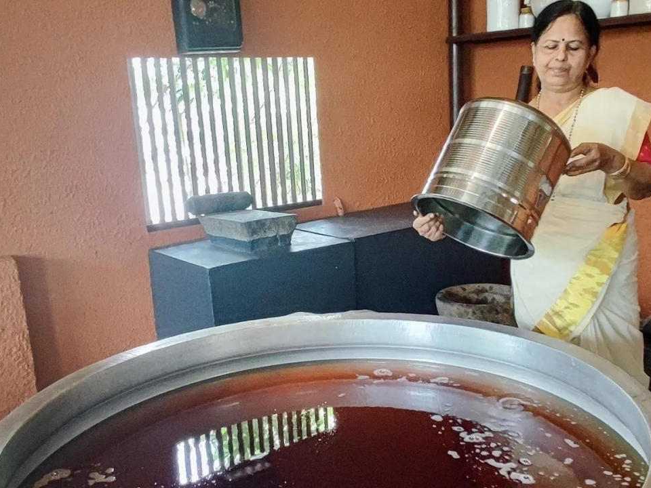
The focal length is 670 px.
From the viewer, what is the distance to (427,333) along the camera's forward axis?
1285 mm

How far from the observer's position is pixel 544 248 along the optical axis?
5.51ft

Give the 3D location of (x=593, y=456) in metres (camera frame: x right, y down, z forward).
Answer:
(0.39, 0.31, 0.97)

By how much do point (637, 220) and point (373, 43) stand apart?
1374mm

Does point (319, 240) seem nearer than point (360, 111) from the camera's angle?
Yes

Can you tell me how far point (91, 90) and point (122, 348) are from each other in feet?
2.90

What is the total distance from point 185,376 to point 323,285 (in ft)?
3.53

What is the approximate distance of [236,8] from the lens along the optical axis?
2.43 meters

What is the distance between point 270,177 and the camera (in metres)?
2.73

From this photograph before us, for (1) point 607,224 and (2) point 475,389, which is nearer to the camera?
(2) point 475,389

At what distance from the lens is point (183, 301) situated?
2212 mm

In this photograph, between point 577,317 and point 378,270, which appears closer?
point 577,317

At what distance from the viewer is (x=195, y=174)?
8.28 feet

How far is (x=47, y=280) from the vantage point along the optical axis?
2.20 metres

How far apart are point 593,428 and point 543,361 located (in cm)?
15

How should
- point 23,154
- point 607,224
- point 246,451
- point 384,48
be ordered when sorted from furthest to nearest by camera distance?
point 384,48 > point 23,154 > point 607,224 > point 246,451

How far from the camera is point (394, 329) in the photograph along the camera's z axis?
1.31m

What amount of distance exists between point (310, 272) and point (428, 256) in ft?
1.92

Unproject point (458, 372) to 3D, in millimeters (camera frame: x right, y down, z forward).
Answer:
(249, 240, 1248)

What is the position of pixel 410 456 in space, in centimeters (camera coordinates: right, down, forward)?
(13, 32, 101)

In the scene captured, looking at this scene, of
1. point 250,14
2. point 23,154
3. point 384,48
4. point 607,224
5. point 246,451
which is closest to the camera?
point 246,451

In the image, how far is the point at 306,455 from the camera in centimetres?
102

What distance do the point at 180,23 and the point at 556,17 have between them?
134 cm
